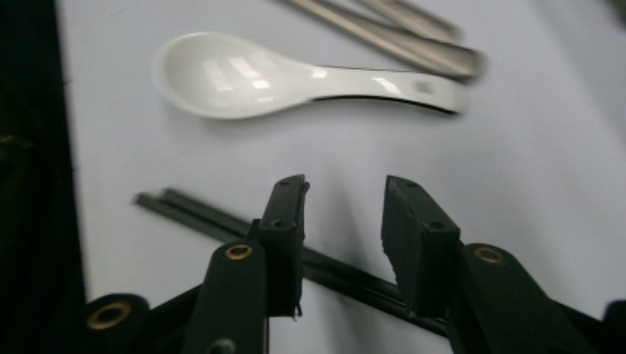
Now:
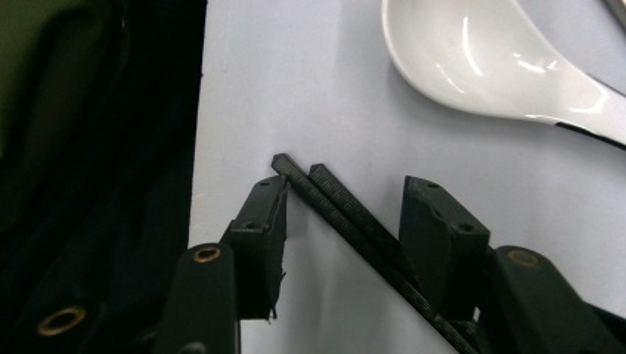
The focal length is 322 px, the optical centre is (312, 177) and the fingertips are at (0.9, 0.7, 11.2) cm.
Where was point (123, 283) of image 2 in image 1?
out of view
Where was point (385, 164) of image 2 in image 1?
[222, 174]
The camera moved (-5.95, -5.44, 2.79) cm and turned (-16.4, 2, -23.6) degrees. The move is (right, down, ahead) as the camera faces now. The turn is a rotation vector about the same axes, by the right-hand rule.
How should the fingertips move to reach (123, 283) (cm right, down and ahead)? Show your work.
Same point in image 1: out of view, so can't triangulate
Depth by eye ≈ 17.4 cm
Right of the camera = (x - centre x) · depth / focal length = (123 - 312) · 17.4 / 322 = -10.2 cm
Down from the camera = (y - centre y) · depth / focal length = (283 - 177) · 17.4 / 322 = 5.7 cm
Offset = (right, down, depth) - fingertips = (-10.2, 5.7, 17.4) - (0.9, 0.7, 11.2) = (-11.1, 5.0, 6.2) cm
Between the fingers? no
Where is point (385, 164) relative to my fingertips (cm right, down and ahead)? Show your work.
Same point in image 1: (222, 174)
Lens distortion: small
Corrected for the turn = (222, 174) rotated by (16.4, -2, 23.6) degrees = (233, 39)
Disparity in x = 233 - 385 = -152 px
Pixels from centre = 233 - 312 = -79 px
Depth = (focal length · move right - pixels from centre · move ahead) / disparity = (322 · (-5.95) - (-79) · 2.79) / (-152) = (-1915.9 - (-220.41)) / (-152) = -1695.49 / (-152) = 11.2 cm
Right of the camera = (x - centre x) · depth / focal length = (385 - 312) · 11.2 / 322 = 2.5 cm
Down from the camera = (y - centre y) · depth / focal length = (164 - 177) · 11.2 / 322 = -0.5 cm
Offset = (right, down, depth) - fingertips = (2.5, -0.5, 11.2) - (0.9, 0.7, 11.2) = (1.6, -1.2, 0.0) cm
Between the fingers? maybe
